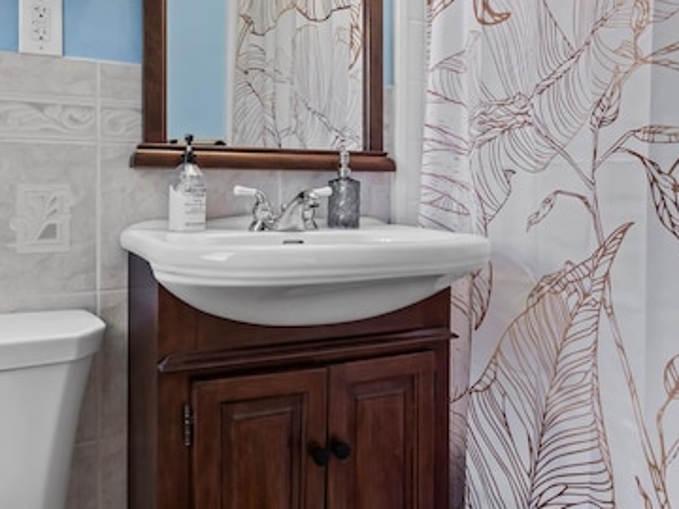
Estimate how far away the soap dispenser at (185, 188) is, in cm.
117.0
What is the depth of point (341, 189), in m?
1.367
